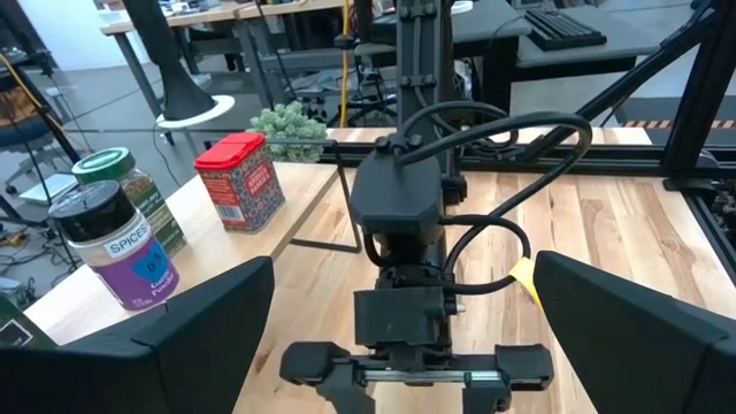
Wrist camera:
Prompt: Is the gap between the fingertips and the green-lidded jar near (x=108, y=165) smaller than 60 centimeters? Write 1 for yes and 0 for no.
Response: 1

